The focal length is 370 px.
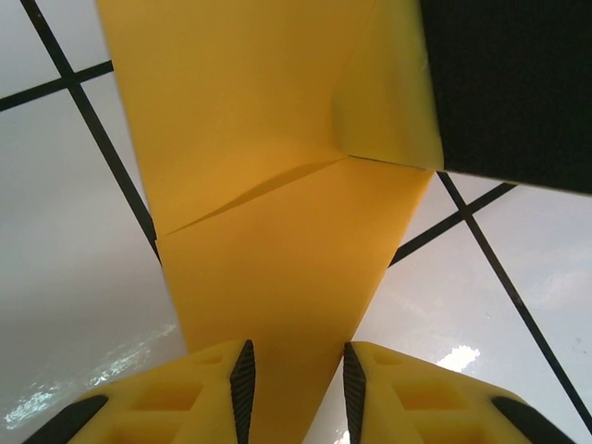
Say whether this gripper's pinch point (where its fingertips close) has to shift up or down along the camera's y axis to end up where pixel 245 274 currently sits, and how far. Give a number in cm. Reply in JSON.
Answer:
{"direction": "up", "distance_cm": 1.9}

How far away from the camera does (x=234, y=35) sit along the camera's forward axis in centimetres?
12.6

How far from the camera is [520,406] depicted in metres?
0.060

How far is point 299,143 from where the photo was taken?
4.87 inches

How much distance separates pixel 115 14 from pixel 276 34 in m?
0.054

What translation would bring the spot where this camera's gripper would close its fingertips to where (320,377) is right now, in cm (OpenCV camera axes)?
(0.7, 1.3, 1.9)

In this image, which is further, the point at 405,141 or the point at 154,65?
the point at 154,65

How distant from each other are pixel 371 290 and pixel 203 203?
6.1 cm

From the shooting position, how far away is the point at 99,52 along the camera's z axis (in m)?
0.118

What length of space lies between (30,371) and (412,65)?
0.392 ft

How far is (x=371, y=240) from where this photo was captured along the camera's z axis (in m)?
0.122

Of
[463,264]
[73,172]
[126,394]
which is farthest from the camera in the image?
[463,264]

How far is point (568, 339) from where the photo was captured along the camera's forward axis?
0.441 ft

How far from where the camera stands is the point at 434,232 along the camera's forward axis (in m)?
0.131

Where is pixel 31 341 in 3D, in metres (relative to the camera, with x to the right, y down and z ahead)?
(-0.073, 0.033, 0.100)

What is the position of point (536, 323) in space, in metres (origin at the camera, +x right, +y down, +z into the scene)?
(0.089, 0.036, 0.133)

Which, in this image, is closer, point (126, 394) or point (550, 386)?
point (126, 394)

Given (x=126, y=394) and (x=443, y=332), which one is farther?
(x=443, y=332)

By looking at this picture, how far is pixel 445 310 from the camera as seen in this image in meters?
0.127

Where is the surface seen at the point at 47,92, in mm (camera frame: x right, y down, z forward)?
(-76, -41, 112)

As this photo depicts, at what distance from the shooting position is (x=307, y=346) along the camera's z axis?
0.113 m

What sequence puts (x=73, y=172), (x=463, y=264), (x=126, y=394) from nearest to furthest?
1. (x=126, y=394)
2. (x=73, y=172)
3. (x=463, y=264)

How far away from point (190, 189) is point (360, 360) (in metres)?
0.072

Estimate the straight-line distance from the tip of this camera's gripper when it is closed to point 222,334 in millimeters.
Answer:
28

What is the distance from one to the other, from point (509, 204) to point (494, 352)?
0.055m

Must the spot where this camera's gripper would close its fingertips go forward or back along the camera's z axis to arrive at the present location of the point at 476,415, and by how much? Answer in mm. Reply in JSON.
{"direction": "back", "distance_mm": 36}

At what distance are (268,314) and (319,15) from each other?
0.353ft
